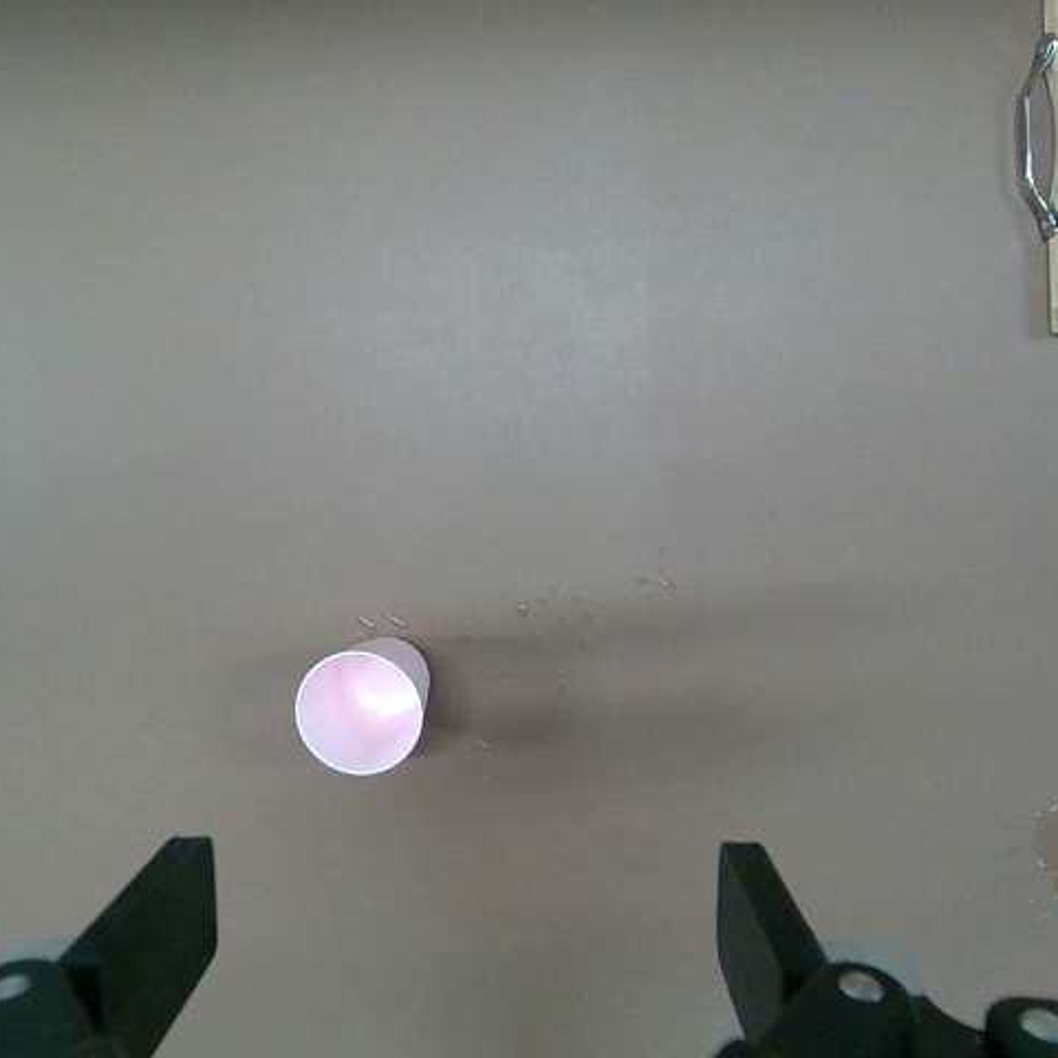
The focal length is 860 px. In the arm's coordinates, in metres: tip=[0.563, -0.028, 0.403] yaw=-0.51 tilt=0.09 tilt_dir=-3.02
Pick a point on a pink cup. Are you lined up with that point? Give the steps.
Pink cup: at (364, 695)
Going straight down, the gripper lands at: (553, 545)
Offset right in the image ≈ -0.129 m
Offset up in the image ≈ -0.099 m
Image right, in the arm's axes = (cos(yaw), sin(yaw)) = (cos(-0.51), sin(-0.51)) = (0.873, -0.488)
Image up, in the arm's axes = (-sin(yaw), cos(yaw)) = (0.488, 0.873)
Move = offset right × image right + offset up × image up = -0.129 × (0.873, -0.488) + (-0.099) × (0.488, 0.873) = (-0.161, -0.023) m
New position = tip + move = (0.563, -0.028) + (-0.161, -0.023) = (0.402, -0.051) m
Length of the move = √((-0.161)² + (-0.023)²) = 0.163 m
Lined up (within 0.02 m)? 0.163 ≥ 0.02, so no
